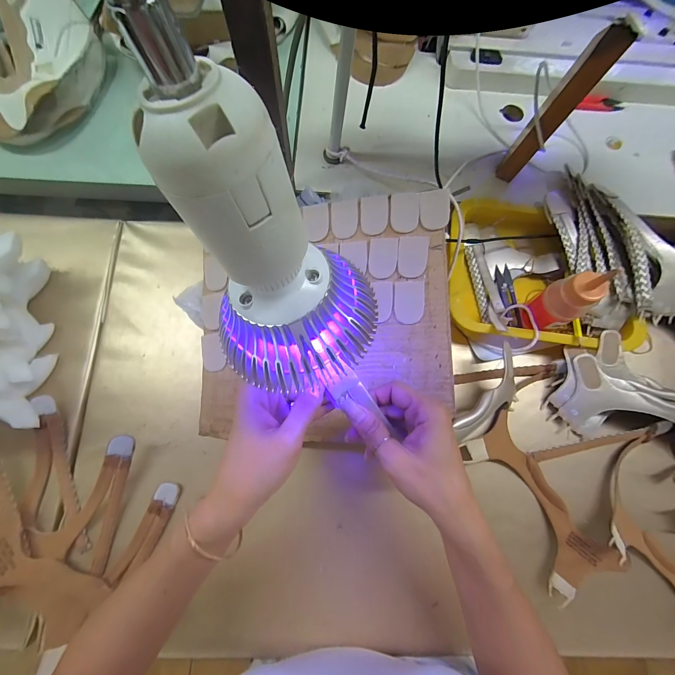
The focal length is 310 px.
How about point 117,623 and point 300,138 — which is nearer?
point 117,623

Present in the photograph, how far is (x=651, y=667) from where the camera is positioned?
908 mm

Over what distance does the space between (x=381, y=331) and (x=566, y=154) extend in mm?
426

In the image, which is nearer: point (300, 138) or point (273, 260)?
point (273, 260)

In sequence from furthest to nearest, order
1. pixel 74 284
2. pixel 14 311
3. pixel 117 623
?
pixel 74 284 > pixel 14 311 > pixel 117 623

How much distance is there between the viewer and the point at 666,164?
0.465 metres

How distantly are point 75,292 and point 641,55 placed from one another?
3.151ft

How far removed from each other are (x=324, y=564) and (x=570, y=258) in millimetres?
495

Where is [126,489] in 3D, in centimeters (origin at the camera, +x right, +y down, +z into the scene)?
(-25.3, 18.2, 37.1)

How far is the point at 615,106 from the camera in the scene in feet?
1.626

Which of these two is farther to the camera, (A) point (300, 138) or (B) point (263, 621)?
(A) point (300, 138)

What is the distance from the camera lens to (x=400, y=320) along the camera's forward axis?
0.350m

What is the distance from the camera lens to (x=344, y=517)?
37.4 cm

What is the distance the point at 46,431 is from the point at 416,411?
439 millimetres

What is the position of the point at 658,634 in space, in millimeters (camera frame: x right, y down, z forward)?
(359, 333, 347)

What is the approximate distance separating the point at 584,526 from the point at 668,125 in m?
0.616

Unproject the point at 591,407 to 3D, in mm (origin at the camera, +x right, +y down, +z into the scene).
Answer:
(308, 85, 377)

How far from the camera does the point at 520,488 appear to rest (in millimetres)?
380

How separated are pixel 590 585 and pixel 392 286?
1.297 feet

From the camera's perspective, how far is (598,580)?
1.126ft

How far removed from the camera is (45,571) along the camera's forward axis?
329mm

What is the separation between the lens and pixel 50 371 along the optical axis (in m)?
0.398

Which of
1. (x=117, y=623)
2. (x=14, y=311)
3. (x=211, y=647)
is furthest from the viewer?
(x=14, y=311)
